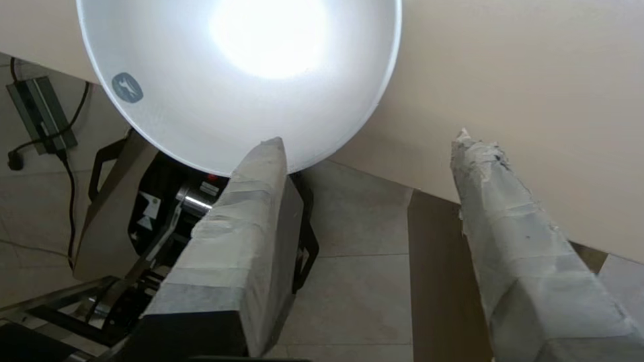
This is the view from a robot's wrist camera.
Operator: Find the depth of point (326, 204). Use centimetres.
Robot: The depth is 128.2 cm.
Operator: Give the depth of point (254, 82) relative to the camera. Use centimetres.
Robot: I'd say 20.3 cm.
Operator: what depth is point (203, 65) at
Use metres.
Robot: Looks like 0.195 m.
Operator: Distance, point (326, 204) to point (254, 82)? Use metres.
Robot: Straight line: 1.087 m.
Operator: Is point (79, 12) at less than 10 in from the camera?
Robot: yes
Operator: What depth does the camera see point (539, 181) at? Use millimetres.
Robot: It's 217 mm away.
